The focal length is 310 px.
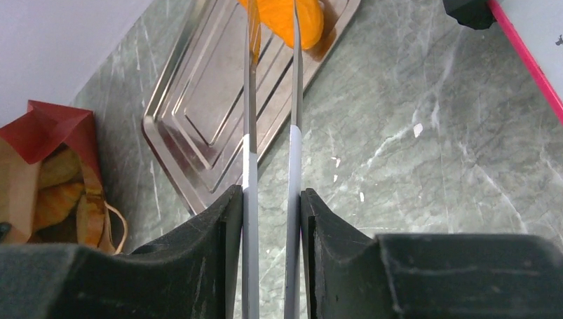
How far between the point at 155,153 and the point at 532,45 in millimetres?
463

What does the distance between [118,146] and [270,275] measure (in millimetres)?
418

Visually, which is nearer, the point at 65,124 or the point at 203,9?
the point at 203,9

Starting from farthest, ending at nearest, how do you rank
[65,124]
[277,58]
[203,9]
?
[65,124] → [203,9] → [277,58]

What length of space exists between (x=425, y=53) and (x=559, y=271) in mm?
250

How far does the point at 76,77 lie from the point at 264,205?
60.6cm

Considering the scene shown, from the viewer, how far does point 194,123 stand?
0.434 metres

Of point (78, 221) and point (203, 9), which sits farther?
point (78, 221)

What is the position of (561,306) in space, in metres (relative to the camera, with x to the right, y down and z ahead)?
(0.028, 0.015, 0.030)

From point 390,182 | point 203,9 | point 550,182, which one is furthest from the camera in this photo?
point 203,9

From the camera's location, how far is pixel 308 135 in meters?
0.314

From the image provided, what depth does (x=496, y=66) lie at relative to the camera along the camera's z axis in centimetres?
21.4

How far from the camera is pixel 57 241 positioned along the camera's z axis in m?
0.626

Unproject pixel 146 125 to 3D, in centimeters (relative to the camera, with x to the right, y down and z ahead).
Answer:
(-22.4, -5.7, 50.5)

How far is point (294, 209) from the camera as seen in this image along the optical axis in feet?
0.476

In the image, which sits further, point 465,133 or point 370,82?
point 370,82

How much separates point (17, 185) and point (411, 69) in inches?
23.14

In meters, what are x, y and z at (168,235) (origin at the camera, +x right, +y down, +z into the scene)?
(-0.033, 0.022, 0.089)

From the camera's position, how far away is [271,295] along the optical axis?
1.098 ft

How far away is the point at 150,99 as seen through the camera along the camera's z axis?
496mm

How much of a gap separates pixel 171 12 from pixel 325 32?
31.0 centimetres

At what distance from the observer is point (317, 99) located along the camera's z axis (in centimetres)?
30.9

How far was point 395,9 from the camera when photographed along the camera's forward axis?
0.263 meters
